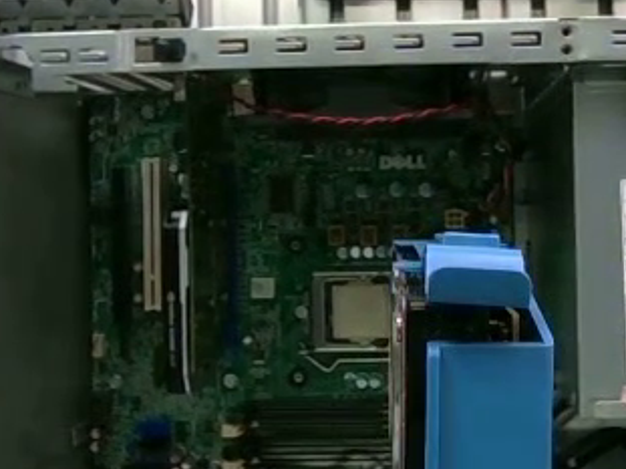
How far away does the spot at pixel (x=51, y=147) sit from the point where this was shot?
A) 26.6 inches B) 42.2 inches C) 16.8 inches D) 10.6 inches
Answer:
C
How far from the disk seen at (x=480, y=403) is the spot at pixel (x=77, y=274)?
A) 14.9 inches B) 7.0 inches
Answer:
A
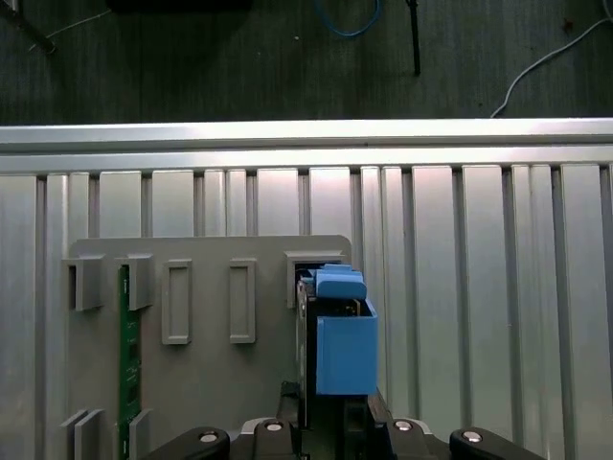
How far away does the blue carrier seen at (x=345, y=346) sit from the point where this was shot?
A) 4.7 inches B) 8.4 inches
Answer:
A
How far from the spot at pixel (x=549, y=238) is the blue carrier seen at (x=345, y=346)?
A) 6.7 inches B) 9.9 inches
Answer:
B
